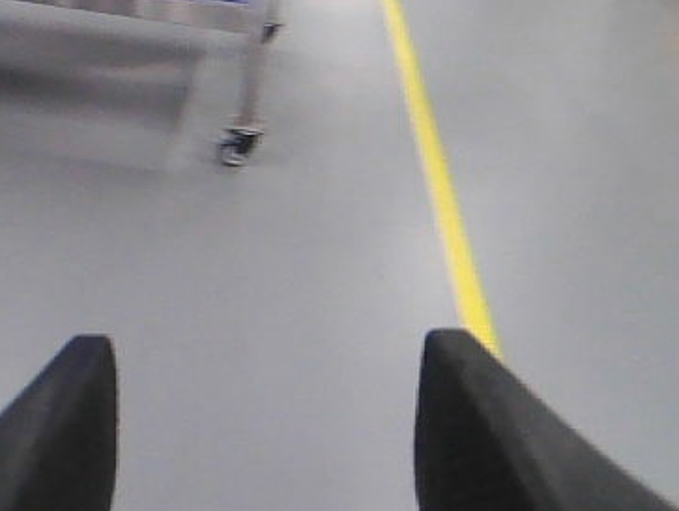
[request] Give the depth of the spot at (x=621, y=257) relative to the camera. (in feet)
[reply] 7.0
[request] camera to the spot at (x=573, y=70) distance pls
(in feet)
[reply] 10.0
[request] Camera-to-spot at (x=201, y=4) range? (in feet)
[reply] 6.5
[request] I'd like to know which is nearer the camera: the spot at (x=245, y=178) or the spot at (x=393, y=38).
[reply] spot at (x=245, y=178)
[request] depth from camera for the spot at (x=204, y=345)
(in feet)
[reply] 5.4
